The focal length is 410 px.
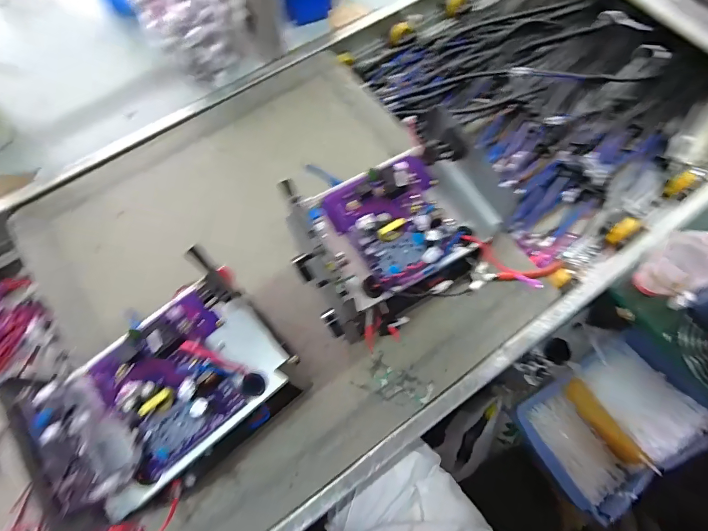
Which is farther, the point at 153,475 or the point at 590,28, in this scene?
the point at 590,28

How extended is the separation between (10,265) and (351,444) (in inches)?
24.39

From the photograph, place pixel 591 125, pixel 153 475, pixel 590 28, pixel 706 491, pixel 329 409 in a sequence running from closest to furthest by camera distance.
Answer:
pixel 153 475 → pixel 329 409 → pixel 591 125 → pixel 590 28 → pixel 706 491

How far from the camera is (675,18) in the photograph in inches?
30.40

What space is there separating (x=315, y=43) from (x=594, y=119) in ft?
1.741

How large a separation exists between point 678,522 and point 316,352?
1.071 meters

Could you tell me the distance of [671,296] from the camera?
533 mm

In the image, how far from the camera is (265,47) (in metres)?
0.744

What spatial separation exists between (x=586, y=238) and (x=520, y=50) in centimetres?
42.2

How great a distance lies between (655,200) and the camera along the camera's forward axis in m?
0.664

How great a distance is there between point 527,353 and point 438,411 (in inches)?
5.90

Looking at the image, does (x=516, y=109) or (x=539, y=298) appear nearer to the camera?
(x=539, y=298)

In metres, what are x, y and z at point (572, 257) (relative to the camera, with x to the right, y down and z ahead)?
(0.345, -0.012, 0.629)

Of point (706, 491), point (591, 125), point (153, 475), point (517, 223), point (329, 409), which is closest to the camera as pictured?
point (153, 475)

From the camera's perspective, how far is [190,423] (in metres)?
0.390

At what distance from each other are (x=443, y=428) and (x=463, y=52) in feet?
2.769

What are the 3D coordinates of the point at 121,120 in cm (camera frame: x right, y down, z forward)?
(-39.6, -24.8, 71.0)

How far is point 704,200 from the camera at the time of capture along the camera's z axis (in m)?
0.592

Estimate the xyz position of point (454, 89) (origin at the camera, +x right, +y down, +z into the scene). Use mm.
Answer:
(194, -337, 774)

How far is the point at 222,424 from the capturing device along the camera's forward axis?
0.392 metres

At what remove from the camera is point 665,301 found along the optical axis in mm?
544

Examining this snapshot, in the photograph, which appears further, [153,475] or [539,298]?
[539,298]

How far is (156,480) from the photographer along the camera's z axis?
38.1cm
